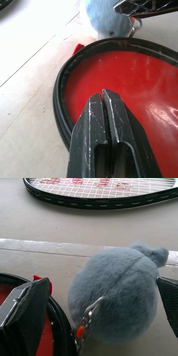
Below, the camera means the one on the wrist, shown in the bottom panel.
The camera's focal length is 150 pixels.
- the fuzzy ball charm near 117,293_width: 58 millimeters
